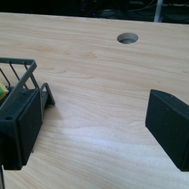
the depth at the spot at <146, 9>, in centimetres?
It's about 185.9 centimetres away.
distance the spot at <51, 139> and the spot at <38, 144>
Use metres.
It comes to 0.022 metres.
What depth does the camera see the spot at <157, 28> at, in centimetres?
Close to 43.8 centimetres.
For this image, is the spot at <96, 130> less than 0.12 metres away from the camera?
No.
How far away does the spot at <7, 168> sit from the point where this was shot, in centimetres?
6.9 centimetres or so.
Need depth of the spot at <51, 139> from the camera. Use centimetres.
Its depth is about 26.2 centimetres.
